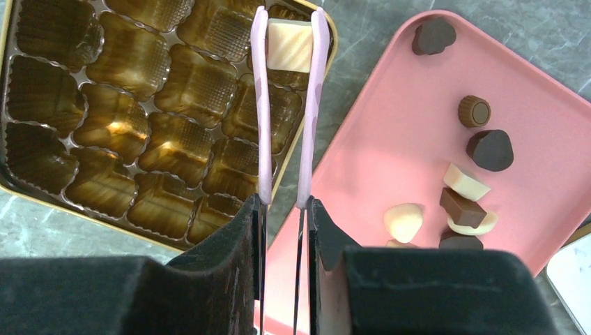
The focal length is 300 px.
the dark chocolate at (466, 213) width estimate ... 2.1 cm
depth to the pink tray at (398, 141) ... 24.6 cm
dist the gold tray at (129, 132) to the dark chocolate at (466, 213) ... 26.4 cm
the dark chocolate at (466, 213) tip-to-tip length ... 3.5 cm
